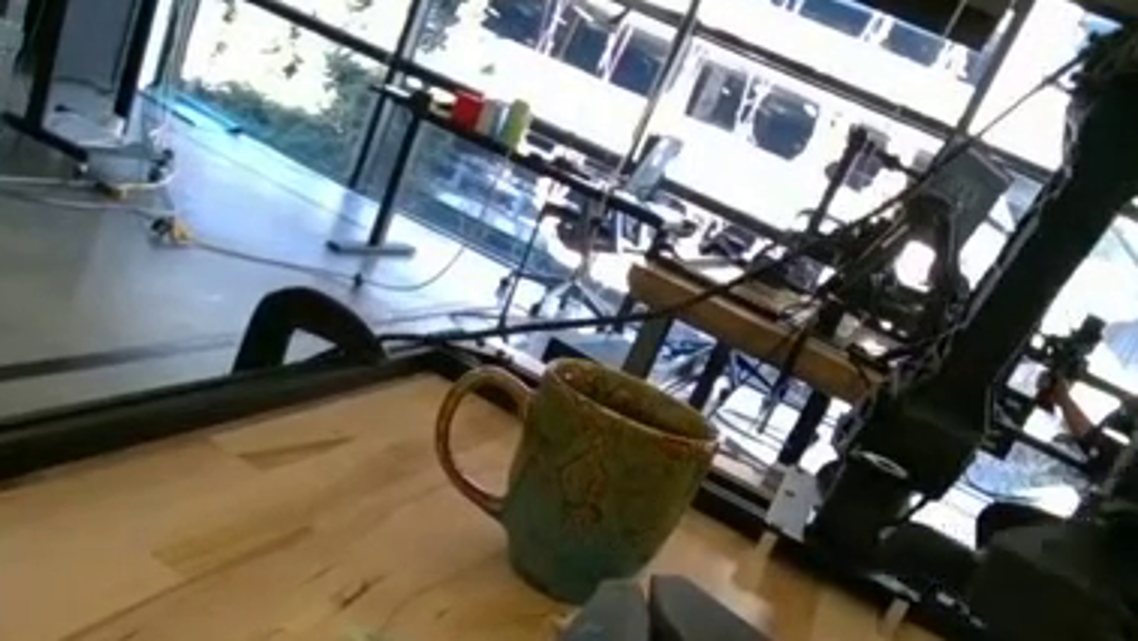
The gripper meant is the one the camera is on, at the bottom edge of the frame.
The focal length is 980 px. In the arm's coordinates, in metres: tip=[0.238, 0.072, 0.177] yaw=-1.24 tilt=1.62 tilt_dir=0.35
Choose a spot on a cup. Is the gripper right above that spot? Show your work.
Cup: pixel (615, 443)
Where the gripper would land: below the image
Offset right in the image ~ 0.048 m
Offset up in the image ~ 0.379 m
Image right, in the arm's axes = (cos(yaw), sin(yaw)) = (cos(-1.24), sin(-1.24)) = (0.325, -0.946)
Image up, in the arm's axes = (-sin(yaw), cos(yaw)) = (0.946, 0.325)
Move = offset right * image right + offset up * image up = 0.048 * (0.325, -0.946) + 0.379 * (0.946, 0.325) = (0.374, 0.078) m
Target = tip + move = (0.238, 0.072) + (0.374, 0.078) = (0.612, 0.150) m
Distance to move = sqrt(0.374**2 + 0.078**2) = 0.382 m
Lined up (within 0.02 m)? 0.382 >= 0.02, so no
